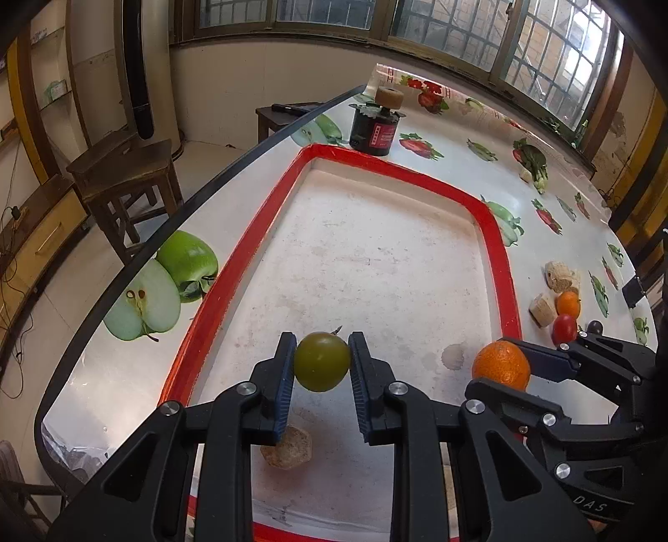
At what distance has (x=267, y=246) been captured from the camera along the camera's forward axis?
190 mm

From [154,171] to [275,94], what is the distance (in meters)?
0.947

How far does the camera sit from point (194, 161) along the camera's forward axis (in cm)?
152.9

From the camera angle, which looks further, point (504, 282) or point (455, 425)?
point (504, 282)

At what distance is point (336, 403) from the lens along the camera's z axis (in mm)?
133

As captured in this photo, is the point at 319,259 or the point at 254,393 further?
the point at 319,259

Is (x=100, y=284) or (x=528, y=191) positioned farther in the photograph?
(x=100, y=284)

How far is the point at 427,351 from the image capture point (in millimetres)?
158

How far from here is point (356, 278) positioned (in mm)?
184

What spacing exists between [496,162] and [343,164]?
0.380 meters

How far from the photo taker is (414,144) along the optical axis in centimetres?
35.3

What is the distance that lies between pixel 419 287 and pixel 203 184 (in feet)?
5.067

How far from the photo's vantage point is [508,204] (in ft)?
0.990

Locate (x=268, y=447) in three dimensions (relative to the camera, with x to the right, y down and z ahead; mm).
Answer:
(-25, 82, 99)

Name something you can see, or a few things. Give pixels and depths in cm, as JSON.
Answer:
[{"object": "red-rimmed tray", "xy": [494, 233], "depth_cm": 21.3}, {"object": "beige chunk", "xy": [288, 448], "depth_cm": 10.0}, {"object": "black jar", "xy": [373, 129], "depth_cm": 27.4}, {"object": "small green fruit", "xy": [321, 360], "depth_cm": 10.3}]

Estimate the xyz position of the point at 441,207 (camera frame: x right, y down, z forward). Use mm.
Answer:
(128, -70, 247)

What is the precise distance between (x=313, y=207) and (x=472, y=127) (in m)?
0.516

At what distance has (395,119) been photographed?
10.72 inches
